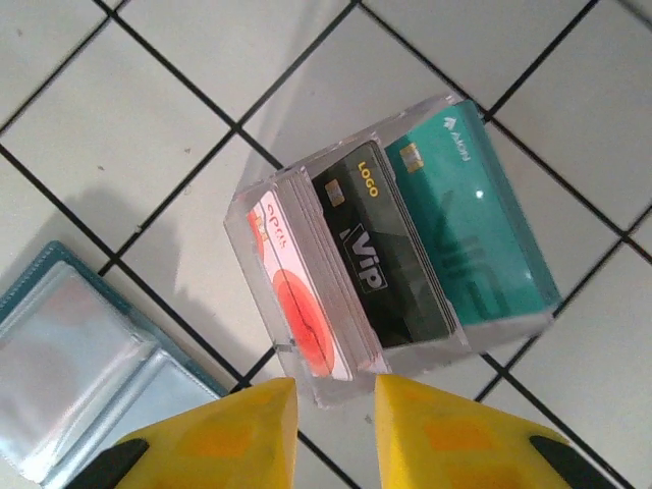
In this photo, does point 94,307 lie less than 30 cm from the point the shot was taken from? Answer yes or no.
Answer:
Yes.
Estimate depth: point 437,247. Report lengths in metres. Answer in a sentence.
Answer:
The depth of point 437,247 is 0.170 m.
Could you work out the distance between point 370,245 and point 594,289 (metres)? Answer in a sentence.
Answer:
The direct distance between point 370,245 and point 594,289 works out to 0.137 m.
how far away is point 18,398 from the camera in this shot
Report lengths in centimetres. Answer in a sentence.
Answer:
Point 18,398 appears at a camera distance of 21.0 cm.
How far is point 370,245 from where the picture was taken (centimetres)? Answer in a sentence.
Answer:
In this image, the depth of point 370,245 is roughly 17.5 cm.
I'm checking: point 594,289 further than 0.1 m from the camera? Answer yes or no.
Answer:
Yes.
